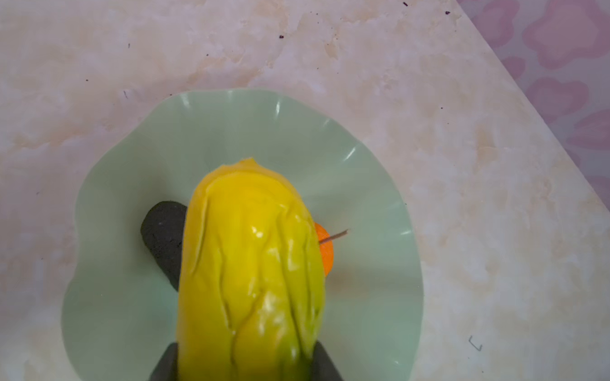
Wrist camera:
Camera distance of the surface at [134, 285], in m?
Roughly 0.176 metres.
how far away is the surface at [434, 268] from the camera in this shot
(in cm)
Roughly 32.2 centimetres.
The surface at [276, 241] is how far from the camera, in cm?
Roughly 8.1 centimetres.
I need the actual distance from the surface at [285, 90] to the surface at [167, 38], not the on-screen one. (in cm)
Roughly 12.4 centimetres.
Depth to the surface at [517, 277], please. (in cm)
Roughly 36.4 centimetres.
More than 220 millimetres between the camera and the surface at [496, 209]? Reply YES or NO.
YES.
